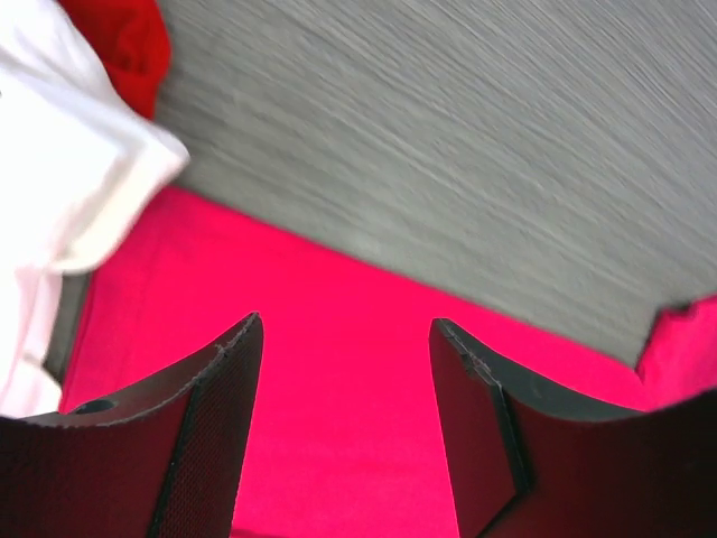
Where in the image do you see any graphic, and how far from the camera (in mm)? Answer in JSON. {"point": null, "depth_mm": null}
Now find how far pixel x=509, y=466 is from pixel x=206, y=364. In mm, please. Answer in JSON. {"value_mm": 67}
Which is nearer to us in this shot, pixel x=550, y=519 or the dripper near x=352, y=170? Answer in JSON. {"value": null}
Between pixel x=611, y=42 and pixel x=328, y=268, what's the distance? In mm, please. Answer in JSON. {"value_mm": 209}
